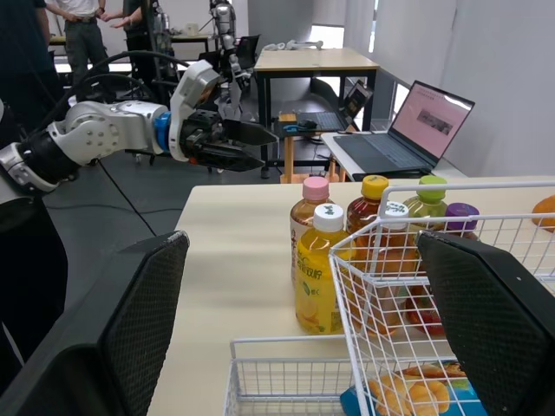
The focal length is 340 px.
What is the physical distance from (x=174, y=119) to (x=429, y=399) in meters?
0.349

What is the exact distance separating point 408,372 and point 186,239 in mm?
255

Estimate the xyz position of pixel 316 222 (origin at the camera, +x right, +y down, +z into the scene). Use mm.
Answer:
(36, 13, 330)

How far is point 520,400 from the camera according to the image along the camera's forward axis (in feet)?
0.208

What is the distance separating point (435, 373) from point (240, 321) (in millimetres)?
225

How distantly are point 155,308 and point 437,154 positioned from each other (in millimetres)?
1099

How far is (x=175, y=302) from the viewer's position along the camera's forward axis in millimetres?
90

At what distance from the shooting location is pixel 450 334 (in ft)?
0.284

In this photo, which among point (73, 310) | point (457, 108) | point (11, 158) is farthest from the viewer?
point (457, 108)

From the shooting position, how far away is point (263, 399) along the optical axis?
0.326 meters

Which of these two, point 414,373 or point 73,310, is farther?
point 414,373

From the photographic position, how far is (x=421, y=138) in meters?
1.103

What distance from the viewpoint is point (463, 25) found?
1136mm

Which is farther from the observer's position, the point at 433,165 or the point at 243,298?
the point at 433,165

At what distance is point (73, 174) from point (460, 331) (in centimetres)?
43.5

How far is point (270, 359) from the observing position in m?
0.303

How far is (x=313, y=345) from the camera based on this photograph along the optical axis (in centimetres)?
38.3

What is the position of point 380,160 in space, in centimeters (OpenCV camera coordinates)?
(31.7, -15.3, 106.8)

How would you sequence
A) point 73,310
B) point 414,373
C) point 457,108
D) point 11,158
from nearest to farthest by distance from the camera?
point 73,310
point 414,373
point 11,158
point 457,108

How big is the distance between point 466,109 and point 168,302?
1.100 m

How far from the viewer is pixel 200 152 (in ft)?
1.257

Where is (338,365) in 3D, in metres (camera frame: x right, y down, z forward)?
(0.063, 0.166, 0.358)

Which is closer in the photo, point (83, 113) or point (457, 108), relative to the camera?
point (83, 113)
